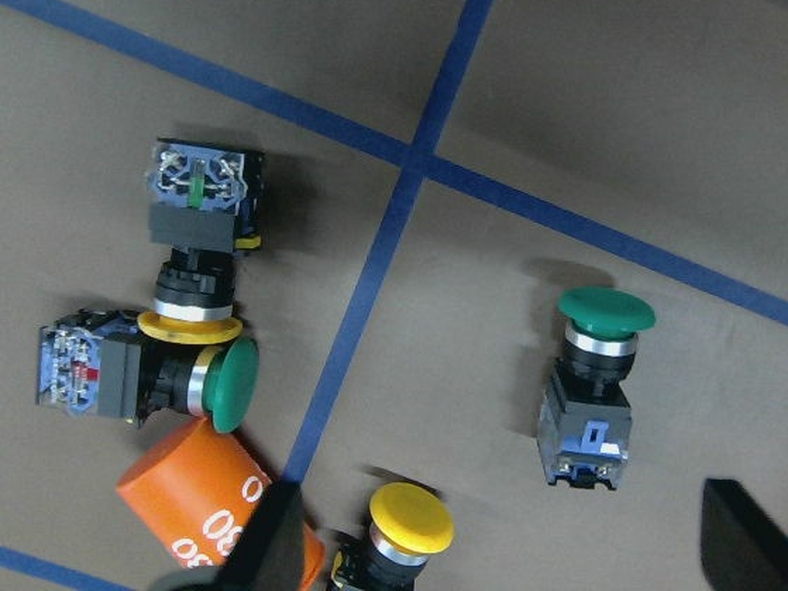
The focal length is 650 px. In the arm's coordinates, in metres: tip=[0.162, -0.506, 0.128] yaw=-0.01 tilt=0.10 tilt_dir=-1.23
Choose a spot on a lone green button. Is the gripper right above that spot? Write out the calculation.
Lone green button: at (594, 381)
Spot straight below the gripper: (472, 327)
Gap right in the image ~ 0.047 m
Gap up in the image ~ -0.014 m
Image right, in the arm's axes = (cos(yaw), sin(yaw)) = (cos(-0.01), sin(-0.01)) = (1.000, -0.010)
Image up, in the arm's axes = (-sin(yaw), cos(yaw)) = (0.010, 1.000)
Move = gap right * image right + gap up * image up = 0.047 * (1.000, -0.010) + (-0.014) * (0.010, 1.000) = (0.047, -0.014) m
Target = tip + move = (0.162, -0.506) + (0.047, -0.014) = (0.209, -0.520) m
Length of the move = sqrt(0.047**2 + (-0.014)**2) = 0.049 m
Lined up (within 0.02 m)? 0.049 >= 0.02, so no
